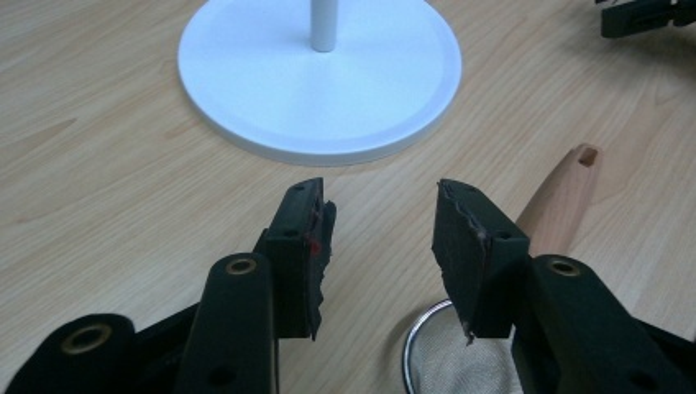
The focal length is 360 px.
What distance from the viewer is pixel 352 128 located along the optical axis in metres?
0.225

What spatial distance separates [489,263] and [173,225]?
6.91 inches

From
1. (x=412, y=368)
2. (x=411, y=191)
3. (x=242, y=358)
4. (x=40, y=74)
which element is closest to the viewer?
(x=242, y=358)

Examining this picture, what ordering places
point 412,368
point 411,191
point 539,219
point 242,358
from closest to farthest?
point 242,358 < point 412,368 < point 539,219 < point 411,191

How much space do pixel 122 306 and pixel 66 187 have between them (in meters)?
0.084

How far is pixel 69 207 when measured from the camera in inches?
7.79

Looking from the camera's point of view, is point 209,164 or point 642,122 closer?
point 209,164

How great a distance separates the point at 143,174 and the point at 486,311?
206 millimetres

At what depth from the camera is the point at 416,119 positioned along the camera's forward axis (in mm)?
231

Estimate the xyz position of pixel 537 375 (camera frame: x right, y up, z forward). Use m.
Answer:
(0.036, -0.034, 0.066)

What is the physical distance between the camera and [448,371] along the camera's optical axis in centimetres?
16.7

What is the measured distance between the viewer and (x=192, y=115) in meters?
0.236

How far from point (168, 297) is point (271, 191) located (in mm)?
78

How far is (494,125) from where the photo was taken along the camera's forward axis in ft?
0.812

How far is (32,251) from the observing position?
18.5 cm

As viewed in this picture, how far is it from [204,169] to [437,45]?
19.4 cm

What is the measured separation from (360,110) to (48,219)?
0.626 ft

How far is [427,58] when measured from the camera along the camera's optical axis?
26.4 centimetres

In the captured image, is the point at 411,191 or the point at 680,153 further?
the point at 680,153

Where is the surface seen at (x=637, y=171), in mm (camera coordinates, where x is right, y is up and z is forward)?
(195, 17, 236)

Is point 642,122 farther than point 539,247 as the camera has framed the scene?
Yes

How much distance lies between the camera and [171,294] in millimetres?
178

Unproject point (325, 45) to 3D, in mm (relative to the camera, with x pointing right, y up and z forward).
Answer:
(-15, 109, 256)
